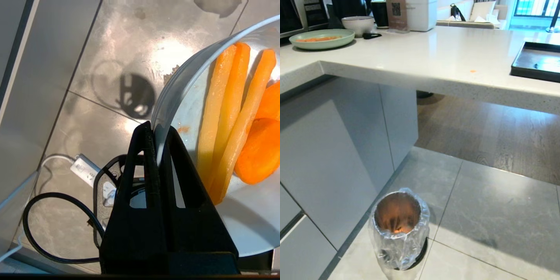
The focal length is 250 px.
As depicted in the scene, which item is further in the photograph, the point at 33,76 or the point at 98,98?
the point at 98,98

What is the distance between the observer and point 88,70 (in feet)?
2.52

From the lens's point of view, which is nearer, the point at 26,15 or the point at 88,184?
the point at 26,15

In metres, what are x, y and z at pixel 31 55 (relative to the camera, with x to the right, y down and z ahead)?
(-0.169, -0.132, 0.389)

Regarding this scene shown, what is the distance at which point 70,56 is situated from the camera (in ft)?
1.91

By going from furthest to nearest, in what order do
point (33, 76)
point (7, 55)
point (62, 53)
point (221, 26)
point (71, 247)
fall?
point (71, 247)
point (221, 26)
point (62, 53)
point (33, 76)
point (7, 55)

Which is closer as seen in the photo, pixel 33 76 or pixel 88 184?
pixel 33 76

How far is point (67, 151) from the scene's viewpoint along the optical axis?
2.743 ft

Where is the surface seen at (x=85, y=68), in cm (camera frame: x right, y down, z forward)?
(-16.7, -21.6, 76.6)

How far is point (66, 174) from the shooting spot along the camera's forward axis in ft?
2.82

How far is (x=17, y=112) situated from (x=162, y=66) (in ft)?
1.51

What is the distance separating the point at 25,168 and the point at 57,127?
21.6cm

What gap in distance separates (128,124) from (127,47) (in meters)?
0.23

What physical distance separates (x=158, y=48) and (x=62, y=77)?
30.6 cm

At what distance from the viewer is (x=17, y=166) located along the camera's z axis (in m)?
0.57

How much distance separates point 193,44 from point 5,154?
57.9 cm

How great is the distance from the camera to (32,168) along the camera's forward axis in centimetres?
69.9

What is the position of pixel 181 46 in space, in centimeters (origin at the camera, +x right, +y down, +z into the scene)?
(11.8, -27.2, 74.1)

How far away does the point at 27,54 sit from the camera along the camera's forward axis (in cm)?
37.4

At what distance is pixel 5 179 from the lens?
1.726 feet

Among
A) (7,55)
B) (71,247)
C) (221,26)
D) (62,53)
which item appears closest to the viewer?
(7,55)

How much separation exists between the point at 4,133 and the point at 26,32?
0.562ft

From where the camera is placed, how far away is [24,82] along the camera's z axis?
0.41 metres
